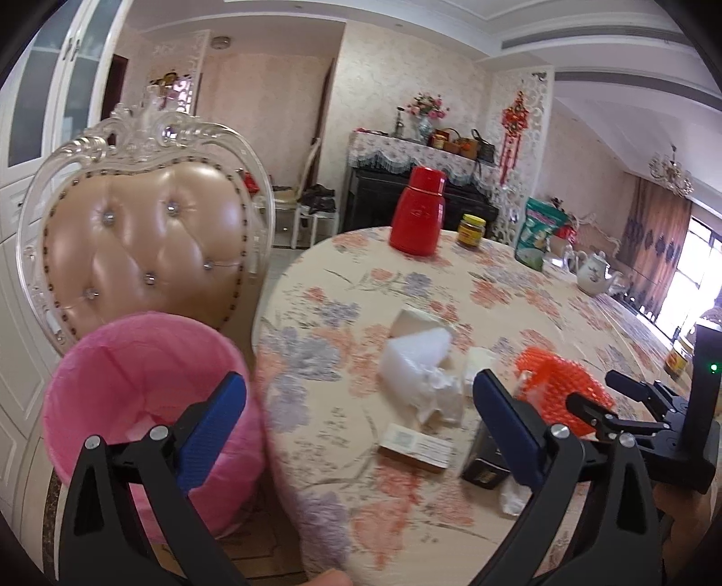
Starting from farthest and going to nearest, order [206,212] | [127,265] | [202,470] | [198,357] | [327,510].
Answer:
1. [206,212]
2. [127,265]
3. [198,357]
4. [327,510]
5. [202,470]

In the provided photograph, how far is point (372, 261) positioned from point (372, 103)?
8.055 ft

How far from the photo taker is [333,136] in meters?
2.382

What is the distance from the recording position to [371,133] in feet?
7.120

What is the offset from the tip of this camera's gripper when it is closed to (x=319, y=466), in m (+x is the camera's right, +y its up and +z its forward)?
(-0.034, -0.111, 0.076)

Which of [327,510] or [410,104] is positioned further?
[410,104]

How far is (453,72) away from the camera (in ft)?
7.174

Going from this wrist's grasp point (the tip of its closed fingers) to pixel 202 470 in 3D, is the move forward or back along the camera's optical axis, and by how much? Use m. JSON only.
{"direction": "back", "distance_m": 0.063}

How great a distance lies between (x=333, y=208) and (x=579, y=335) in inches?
88.88

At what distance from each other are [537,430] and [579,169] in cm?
509.7

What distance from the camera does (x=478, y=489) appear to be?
0.644 feet

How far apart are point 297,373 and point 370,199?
2229 millimetres

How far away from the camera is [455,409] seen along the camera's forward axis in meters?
0.265

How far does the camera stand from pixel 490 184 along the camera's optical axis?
2578mm

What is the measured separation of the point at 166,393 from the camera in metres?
0.306

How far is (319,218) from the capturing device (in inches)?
96.02

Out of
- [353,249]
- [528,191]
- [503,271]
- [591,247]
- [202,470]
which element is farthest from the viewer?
[591,247]

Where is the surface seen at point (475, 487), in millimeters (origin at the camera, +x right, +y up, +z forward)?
(109, -178, 198)

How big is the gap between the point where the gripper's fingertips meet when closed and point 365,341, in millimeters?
245

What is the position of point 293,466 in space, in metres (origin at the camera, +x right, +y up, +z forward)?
(-0.056, -0.146, 0.202)

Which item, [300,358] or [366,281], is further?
[366,281]

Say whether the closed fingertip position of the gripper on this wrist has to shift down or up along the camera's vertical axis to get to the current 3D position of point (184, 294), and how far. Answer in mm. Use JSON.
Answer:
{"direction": "up", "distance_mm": 39}

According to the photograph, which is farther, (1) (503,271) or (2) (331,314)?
(1) (503,271)

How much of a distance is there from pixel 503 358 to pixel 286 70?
421.3 centimetres

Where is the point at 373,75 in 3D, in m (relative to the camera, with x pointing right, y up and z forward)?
(0.143, 2.190, 2.120)

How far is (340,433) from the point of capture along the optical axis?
0.241 m

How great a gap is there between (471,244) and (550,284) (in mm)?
312
